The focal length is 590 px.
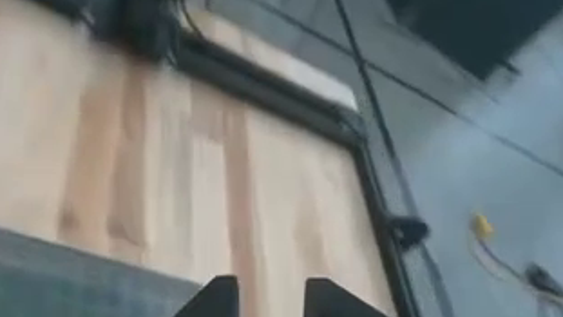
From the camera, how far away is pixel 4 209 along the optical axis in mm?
451

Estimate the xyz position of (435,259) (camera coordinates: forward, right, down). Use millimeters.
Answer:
(2812, 709, 479)

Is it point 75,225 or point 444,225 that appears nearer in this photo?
point 75,225

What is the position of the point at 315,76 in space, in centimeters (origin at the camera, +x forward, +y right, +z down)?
(94.6, 5.0, -12.7)

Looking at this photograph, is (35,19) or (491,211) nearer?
(35,19)

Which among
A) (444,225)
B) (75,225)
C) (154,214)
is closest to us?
(75,225)

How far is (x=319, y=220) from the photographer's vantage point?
2.352 ft

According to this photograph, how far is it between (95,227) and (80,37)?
0.872 feet

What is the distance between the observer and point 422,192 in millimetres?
3172

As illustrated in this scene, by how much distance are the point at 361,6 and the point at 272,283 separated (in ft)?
13.659

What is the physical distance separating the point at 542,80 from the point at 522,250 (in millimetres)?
2747

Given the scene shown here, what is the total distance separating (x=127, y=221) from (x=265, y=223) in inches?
6.82

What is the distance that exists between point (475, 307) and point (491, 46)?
2.525m

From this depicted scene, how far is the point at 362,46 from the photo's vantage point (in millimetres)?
4003

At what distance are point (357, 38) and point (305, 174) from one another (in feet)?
11.234

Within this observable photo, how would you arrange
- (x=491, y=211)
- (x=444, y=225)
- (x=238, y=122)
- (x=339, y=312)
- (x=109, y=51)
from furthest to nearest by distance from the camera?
(x=491, y=211), (x=444, y=225), (x=238, y=122), (x=109, y=51), (x=339, y=312)

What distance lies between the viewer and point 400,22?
4.532m

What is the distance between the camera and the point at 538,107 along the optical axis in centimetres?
519.8

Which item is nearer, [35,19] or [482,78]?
[35,19]

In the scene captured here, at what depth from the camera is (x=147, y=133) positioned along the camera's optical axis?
622 mm

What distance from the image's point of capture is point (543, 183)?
427.7 cm

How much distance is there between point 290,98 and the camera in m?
0.842

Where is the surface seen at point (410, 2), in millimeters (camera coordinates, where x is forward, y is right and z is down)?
(4500, 919, -1130)
